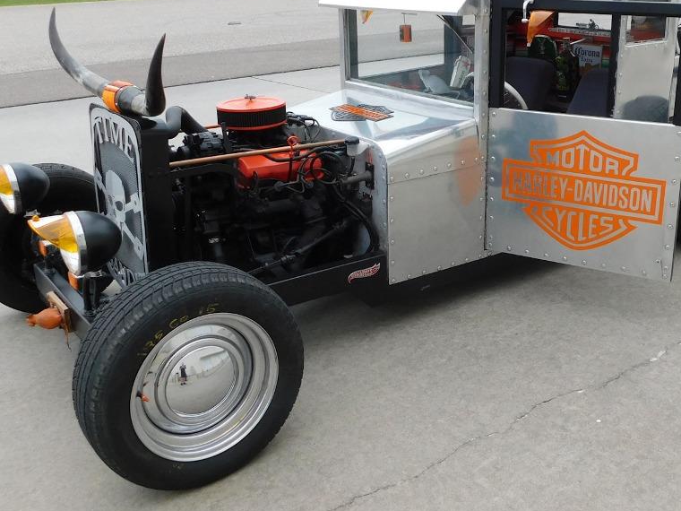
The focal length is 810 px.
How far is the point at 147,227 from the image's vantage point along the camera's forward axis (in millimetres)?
3507

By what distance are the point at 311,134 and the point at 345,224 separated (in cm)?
53

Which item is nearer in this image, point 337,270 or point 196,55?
point 337,270

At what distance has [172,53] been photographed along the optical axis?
1459 centimetres

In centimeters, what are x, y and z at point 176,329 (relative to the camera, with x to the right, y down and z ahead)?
(-58, 26, 300)

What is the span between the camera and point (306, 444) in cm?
340

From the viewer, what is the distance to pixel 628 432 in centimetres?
331

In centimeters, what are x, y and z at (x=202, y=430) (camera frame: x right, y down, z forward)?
(-52, 67, 325)

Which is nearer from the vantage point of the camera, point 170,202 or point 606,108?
point 170,202

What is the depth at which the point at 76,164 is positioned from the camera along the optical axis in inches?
298

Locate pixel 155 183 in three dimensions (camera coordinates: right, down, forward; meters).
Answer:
(-0.76, -0.30, 3.44)

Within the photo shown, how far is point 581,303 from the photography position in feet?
14.7

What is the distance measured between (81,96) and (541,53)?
7617mm

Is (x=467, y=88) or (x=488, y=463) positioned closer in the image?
(x=488, y=463)

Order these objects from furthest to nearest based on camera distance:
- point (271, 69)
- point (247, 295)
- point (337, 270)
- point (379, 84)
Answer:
point (271, 69) > point (379, 84) > point (337, 270) > point (247, 295)

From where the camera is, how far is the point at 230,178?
3.82 meters

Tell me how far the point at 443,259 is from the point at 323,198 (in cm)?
71

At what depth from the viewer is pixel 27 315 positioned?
466 centimetres

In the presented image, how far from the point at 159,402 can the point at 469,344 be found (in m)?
1.62

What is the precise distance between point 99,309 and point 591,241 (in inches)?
91.8

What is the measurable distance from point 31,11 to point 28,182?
20.2m

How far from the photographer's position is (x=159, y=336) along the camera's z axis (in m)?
2.97

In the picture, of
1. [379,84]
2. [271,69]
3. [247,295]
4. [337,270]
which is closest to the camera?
[247,295]
